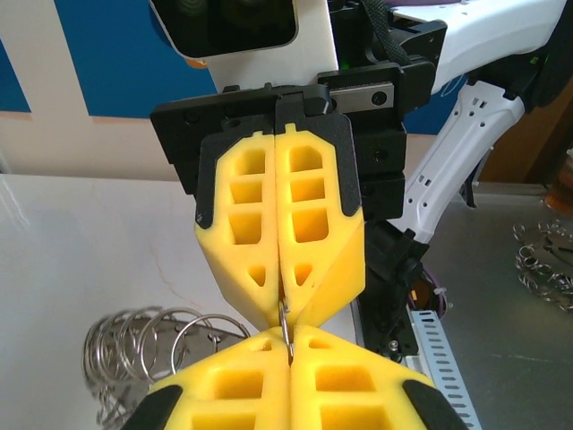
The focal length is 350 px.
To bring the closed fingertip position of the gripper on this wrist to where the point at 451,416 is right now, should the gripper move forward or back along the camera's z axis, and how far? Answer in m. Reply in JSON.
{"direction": "back", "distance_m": 0.039}

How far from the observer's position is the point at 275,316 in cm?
9.2

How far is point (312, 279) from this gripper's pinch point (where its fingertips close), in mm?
18

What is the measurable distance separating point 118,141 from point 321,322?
0.738 meters

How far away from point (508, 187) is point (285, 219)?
2.862 ft

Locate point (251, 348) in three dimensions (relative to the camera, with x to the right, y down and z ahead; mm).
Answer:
(-8, 30, 78)

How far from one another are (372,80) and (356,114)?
1.4 centimetres

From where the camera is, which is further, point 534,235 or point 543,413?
point 534,235

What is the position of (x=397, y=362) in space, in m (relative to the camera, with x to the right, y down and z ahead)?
(0.145, 0.194, 0.460)

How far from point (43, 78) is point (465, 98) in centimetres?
70.8

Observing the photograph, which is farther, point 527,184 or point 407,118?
point 527,184

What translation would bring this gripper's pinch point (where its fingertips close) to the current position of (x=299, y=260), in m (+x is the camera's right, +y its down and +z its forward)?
(0.002, -0.022, 0.003)

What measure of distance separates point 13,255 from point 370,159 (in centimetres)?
64.1

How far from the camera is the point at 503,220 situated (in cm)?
71.1

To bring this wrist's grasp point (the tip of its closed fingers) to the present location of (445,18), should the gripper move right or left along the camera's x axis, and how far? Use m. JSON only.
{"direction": "right", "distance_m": 0.120}

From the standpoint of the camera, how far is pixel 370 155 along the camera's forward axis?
0.149 meters

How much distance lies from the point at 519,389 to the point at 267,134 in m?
0.512

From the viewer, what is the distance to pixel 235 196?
114mm

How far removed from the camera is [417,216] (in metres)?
0.422

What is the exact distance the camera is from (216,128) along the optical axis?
139 mm

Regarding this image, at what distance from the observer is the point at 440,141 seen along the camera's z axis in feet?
1.365

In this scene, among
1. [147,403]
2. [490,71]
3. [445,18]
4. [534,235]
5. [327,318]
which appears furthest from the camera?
[534,235]

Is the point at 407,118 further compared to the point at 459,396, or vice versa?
the point at 407,118

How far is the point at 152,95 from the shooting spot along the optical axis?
66.3 cm

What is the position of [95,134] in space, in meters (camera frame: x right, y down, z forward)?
(-0.391, -0.162, 0.713)

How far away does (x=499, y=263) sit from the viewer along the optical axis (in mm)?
616

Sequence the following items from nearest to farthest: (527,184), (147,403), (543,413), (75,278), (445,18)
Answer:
(147,403) < (445,18) < (543,413) < (75,278) < (527,184)
